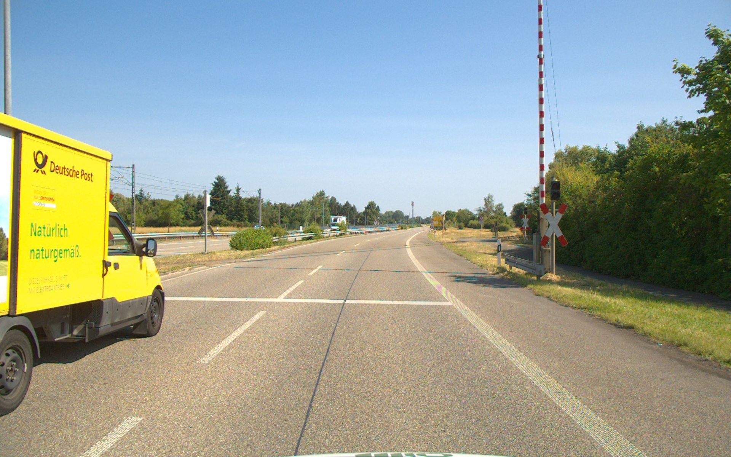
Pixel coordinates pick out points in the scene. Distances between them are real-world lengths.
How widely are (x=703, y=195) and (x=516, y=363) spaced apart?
14749mm

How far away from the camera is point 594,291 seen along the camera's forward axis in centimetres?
1544

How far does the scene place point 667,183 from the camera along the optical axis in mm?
21666

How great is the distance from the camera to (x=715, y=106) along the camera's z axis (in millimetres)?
14966

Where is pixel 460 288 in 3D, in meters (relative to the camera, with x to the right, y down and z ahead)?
(2.22, 1.50, 15.27)

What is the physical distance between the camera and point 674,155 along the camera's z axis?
21.0 meters

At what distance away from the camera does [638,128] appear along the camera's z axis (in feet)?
194

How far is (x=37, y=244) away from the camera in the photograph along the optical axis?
16.7ft

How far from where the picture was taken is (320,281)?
16.4 meters

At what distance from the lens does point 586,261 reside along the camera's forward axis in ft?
91.7

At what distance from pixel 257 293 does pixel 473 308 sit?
484 centimetres

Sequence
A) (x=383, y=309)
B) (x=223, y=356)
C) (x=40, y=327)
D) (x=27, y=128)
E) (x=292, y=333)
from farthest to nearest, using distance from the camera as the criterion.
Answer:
1. (x=383, y=309)
2. (x=292, y=333)
3. (x=223, y=356)
4. (x=40, y=327)
5. (x=27, y=128)

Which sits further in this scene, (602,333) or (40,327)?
(602,333)

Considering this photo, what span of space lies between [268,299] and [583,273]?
46.0 ft

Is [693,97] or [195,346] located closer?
[195,346]

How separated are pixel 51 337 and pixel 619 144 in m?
62.4

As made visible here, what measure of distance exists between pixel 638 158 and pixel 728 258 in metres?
6.07

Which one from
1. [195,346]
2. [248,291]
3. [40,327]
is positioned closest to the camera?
[40,327]

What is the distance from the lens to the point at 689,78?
1665 centimetres

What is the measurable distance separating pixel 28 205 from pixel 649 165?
68.6ft

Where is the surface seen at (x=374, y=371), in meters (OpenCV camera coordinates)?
(0.03, 1.50, 6.59)

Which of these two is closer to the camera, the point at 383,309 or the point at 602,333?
the point at 602,333

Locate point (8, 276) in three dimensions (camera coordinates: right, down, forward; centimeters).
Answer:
(-278, 38, 470)
